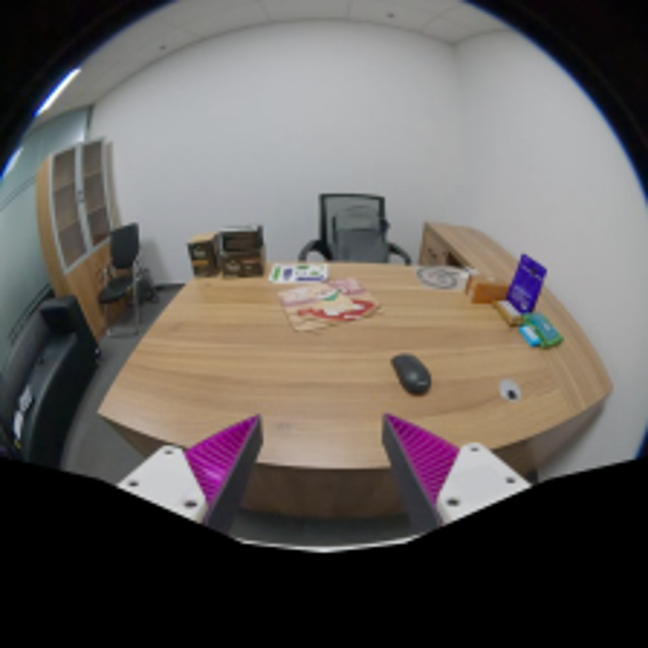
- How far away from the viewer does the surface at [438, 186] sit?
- 1.664 metres
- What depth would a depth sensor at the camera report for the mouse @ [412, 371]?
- 0.478 metres
